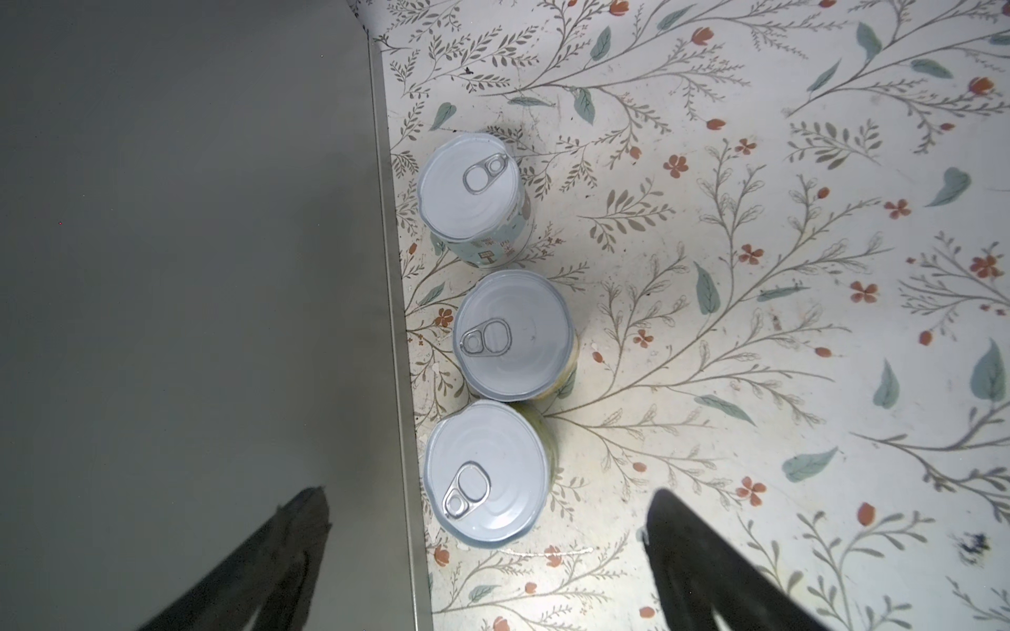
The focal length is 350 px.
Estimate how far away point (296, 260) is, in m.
0.207
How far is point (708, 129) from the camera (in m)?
0.264
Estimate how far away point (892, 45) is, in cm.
23.9
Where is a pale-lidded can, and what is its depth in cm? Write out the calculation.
Pixel: (475, 206)
Endpoints: (431, 231), (520, 175)
Size in the image = sqrt((520 - 431)**2 + (231 - 175)**2) = 105 px
True size ~ 7.0 cm
Distance from the camera = focal length * true size / size in the image = 350 * 7.0 / 105 = 23.3 cm
